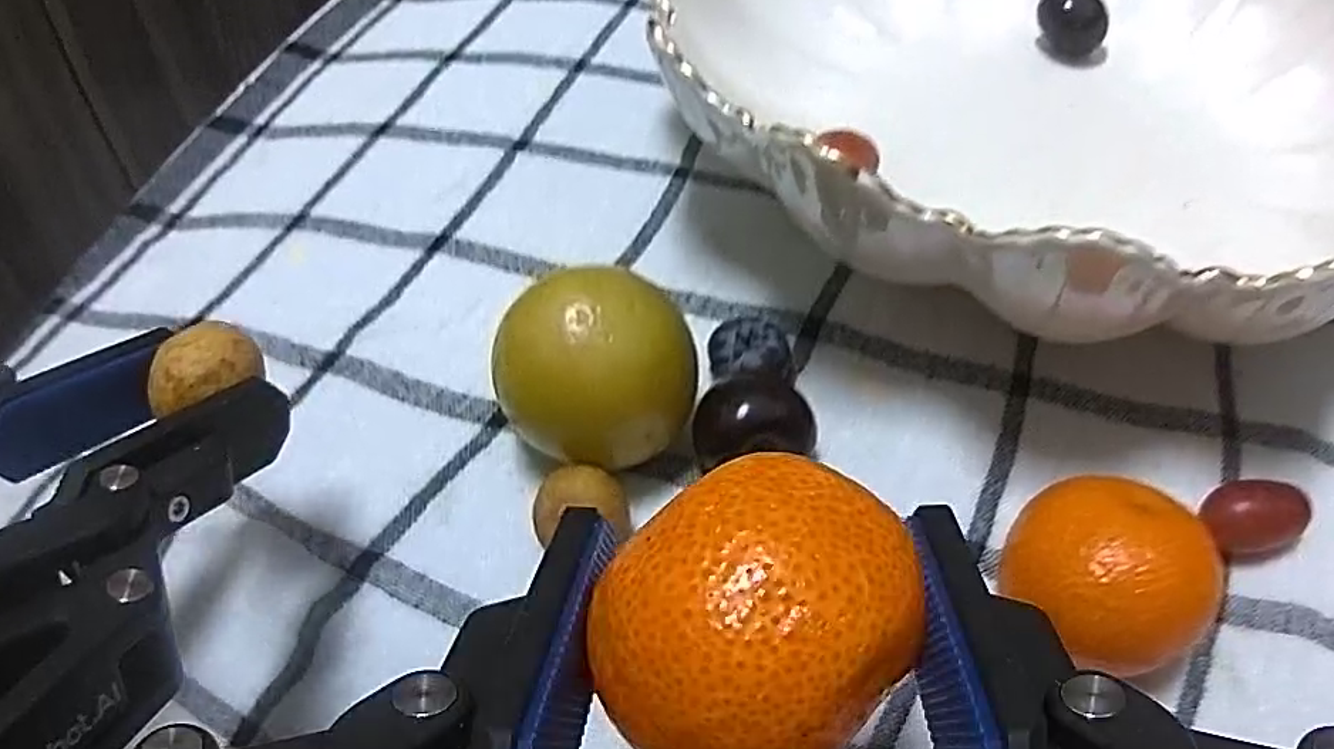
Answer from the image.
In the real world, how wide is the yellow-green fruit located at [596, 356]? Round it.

Roughly 2 inches.

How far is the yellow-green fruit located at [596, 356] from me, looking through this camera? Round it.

Roughly 7 inches.

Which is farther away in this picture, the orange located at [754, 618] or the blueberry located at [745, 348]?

The blueberry.

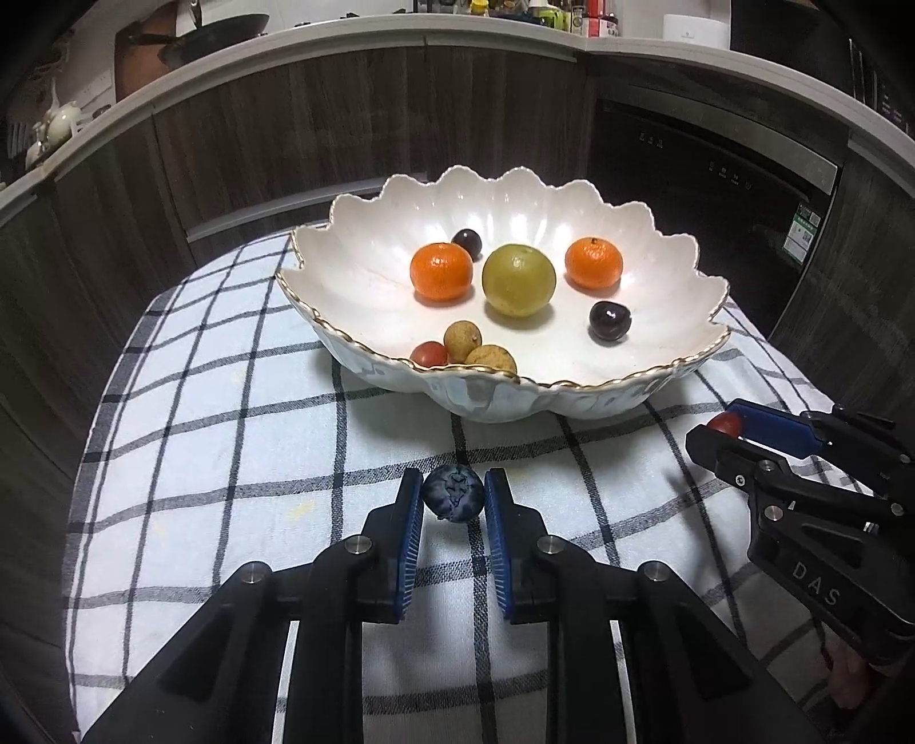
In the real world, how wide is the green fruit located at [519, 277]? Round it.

Roughly 2 inches.

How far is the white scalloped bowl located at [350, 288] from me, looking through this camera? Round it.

Roughly 9 inches.

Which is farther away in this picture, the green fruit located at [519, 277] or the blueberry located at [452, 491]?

The green fruit.

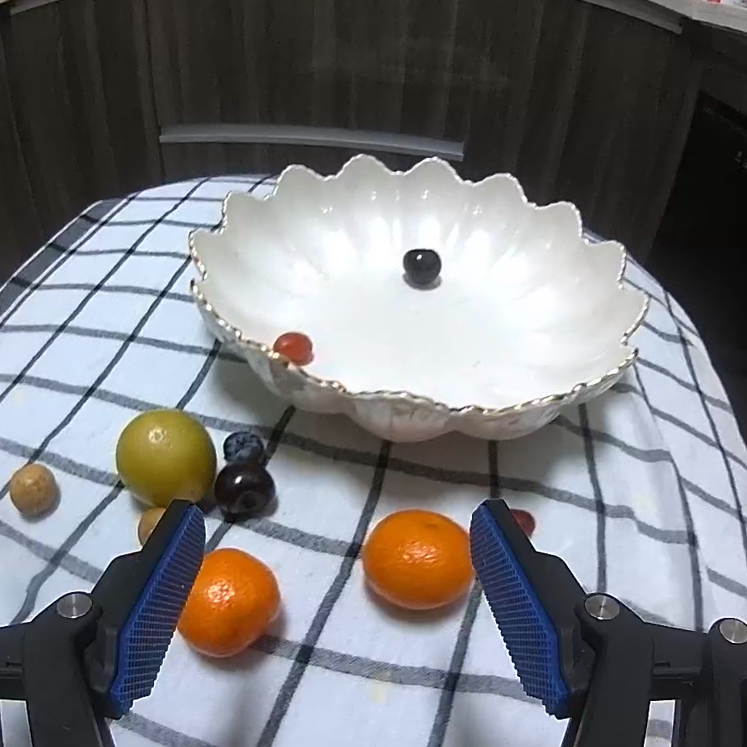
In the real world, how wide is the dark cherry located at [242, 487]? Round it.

Roughly 1 inch.

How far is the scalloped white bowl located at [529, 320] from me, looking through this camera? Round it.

Roughly 13 inches.

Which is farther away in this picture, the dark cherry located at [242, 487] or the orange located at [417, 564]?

The dark cherry.

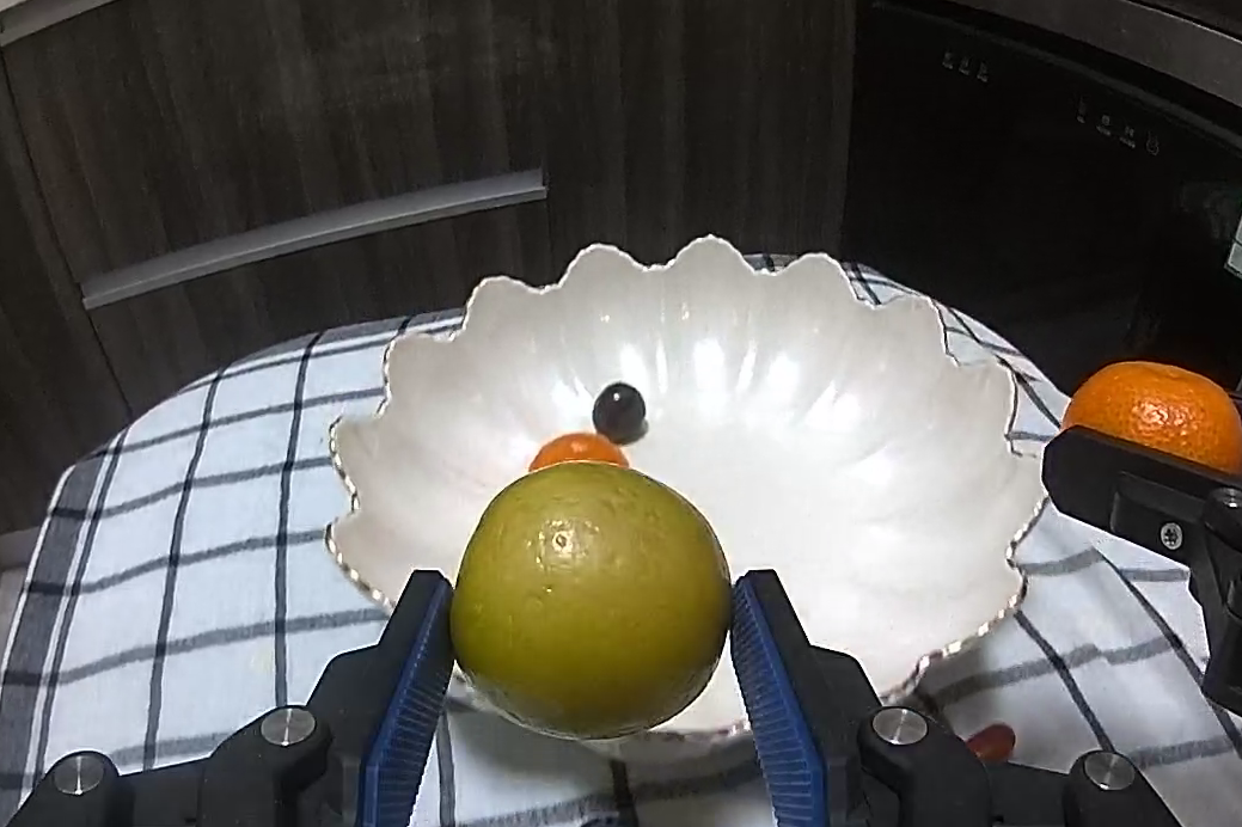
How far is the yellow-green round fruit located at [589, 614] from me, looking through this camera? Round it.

Roughly 4 inches.

